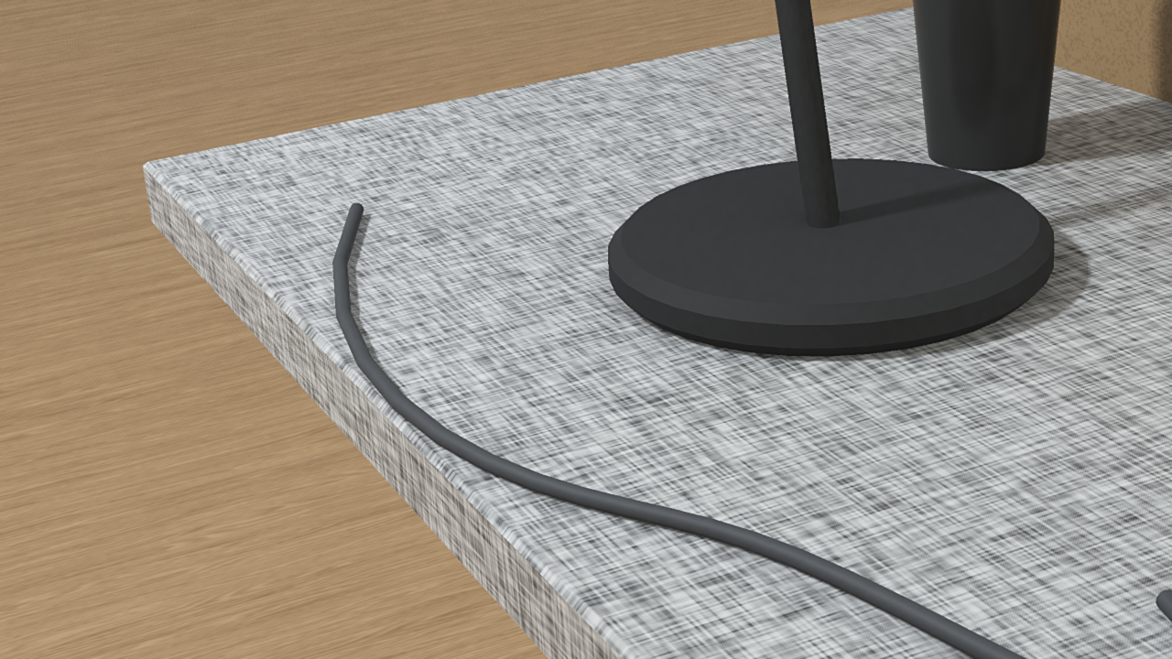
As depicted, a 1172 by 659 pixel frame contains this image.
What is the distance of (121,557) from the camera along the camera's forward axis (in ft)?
6.82

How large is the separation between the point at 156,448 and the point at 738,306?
1.74m

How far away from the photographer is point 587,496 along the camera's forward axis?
57.1cm

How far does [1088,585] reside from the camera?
1.694 feet

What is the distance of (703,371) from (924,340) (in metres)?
0.07

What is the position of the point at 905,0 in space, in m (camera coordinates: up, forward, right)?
(0.621, 3.891, 0.602)

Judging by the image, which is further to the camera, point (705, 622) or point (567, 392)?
point (567, 392)

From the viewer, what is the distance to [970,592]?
51.7 centimetres

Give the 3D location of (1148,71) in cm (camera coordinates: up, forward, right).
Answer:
(11.0, 87.9, 24.0)

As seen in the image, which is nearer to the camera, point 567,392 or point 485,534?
point 485,534

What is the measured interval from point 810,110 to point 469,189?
0.18 meters

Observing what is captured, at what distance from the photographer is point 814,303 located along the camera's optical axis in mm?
651

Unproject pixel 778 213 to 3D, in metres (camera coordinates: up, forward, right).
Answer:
(0.041, 0.729, 0.068)

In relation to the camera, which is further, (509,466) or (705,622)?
(509,466)

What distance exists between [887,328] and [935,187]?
4.41 inches

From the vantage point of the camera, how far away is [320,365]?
704mm

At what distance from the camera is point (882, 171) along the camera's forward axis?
2.502 feet

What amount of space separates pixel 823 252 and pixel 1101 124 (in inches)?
8.54

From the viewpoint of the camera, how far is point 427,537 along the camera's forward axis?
2.07 m

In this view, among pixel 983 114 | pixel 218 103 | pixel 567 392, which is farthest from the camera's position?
pixel 218 103

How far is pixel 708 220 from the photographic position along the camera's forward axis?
728 millimetres

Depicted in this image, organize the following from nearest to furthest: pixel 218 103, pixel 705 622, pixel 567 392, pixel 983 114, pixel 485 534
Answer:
pixel 705 622, pixel 485 534, pixel 567 392, pixel 983 114, pixel 218 103

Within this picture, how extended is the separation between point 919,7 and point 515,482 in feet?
1.01
